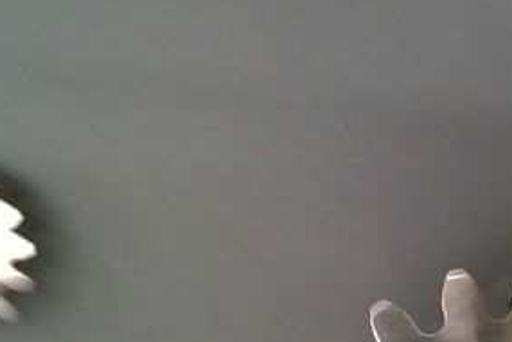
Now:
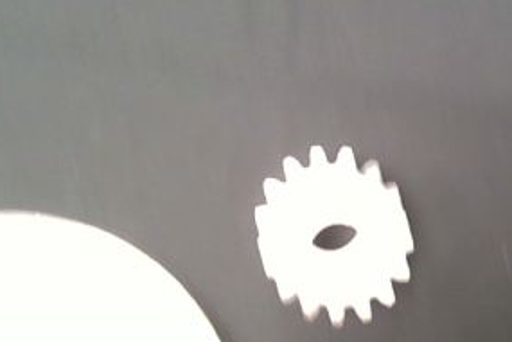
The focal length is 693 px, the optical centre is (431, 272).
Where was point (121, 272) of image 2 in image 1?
out of view
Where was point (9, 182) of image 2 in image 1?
out of view
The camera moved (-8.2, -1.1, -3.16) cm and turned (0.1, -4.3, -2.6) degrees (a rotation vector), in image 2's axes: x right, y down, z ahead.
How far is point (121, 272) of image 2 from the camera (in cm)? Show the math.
In image 1: out of view, so can't triangulate
Depth by eye ≈ 21.8 cm
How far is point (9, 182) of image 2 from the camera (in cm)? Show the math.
In image 1: out of view, so can't triangulate
Depth by eye ≈ 21.5 cm
